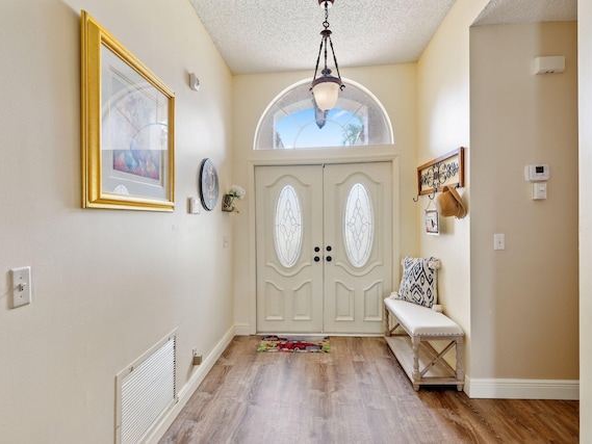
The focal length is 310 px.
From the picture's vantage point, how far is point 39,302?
105 centimetres

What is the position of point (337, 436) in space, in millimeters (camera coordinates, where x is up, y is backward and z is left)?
(-1274, -1870, -248)

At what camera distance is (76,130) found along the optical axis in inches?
47.7

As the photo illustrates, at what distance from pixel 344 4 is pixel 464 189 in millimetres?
1684

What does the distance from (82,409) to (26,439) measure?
0.84 ft

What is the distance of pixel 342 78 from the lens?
346 cm

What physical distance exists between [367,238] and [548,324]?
170 centimetres

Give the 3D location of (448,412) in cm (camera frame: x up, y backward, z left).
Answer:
(-127, -210, -102)

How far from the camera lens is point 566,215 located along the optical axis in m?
2.18

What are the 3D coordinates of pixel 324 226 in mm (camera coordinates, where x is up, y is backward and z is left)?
(-47, -3531, -316)

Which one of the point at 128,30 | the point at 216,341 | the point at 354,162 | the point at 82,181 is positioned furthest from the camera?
the point at 354,162

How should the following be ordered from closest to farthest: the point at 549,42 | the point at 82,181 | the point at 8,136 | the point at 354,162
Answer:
the point at 8,136
the point at 82,181
the point at 549,42
the point at 354,162

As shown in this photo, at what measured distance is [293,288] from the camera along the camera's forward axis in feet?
11.7

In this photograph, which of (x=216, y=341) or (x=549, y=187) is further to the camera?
(x=216, y=341)

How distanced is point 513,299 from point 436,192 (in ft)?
3.46

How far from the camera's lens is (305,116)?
357 cm

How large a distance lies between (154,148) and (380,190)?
242 centimetres

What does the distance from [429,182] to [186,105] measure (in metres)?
2.24

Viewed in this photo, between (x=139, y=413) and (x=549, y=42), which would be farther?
(x=549, y=42)

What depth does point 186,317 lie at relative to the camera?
2.25m

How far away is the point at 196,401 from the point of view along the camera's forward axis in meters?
2.22

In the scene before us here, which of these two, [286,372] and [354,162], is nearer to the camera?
[286,372]

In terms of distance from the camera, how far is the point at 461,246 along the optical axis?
2394 millimetres
